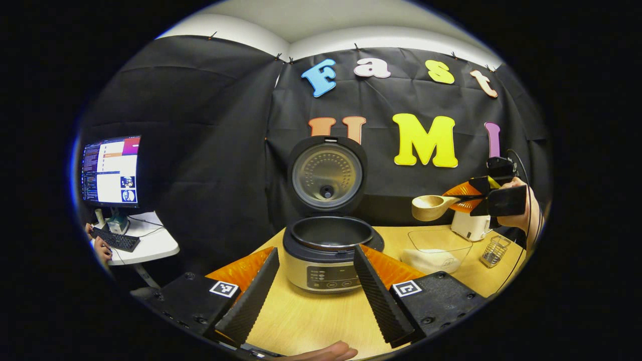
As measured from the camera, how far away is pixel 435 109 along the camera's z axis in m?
0.55

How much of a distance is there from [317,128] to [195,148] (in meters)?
0.66

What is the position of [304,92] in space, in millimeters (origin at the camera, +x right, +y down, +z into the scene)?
(-100, -636, 842)

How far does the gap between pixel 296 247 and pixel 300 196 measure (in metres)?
0.18

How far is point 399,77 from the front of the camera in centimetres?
60.4

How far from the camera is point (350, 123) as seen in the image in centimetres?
74.4

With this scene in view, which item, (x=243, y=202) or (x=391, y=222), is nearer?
(x=391, y=222)

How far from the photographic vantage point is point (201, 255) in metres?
0.61

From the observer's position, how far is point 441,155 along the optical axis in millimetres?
567

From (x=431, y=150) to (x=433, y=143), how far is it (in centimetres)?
3.7

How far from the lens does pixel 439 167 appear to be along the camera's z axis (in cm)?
58.4

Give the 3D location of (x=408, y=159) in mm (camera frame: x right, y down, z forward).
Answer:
(403, -115, 642)

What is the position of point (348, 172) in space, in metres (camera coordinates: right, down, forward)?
(0.078, -0.028, 0.429)

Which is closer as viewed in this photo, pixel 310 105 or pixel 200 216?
pixel 200 216

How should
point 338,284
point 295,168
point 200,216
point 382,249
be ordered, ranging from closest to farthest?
point 338,284 < point 382,249 < point 295,168 < point 200,216

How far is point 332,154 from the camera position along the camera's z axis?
402 millimetres

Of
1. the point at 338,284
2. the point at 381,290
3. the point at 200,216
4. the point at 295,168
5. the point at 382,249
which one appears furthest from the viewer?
the point at 200,216

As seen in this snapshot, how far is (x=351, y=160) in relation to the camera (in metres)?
0.41

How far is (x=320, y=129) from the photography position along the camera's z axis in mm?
794

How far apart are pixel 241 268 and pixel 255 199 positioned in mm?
804

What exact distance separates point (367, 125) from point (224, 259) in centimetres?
114.2

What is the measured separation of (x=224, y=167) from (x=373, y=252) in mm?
820

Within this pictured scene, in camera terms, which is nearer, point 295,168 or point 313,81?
point 295,168
